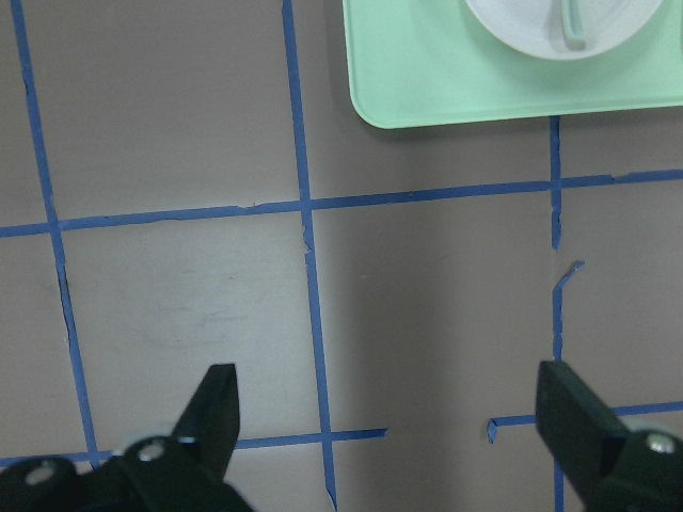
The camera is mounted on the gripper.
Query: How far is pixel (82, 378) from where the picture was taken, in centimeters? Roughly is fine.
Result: 49 cm or so.
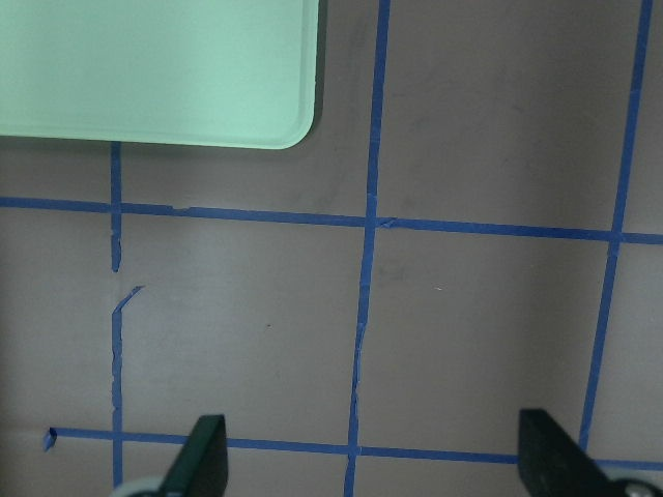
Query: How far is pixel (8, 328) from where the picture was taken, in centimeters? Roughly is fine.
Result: 48 cm or so.
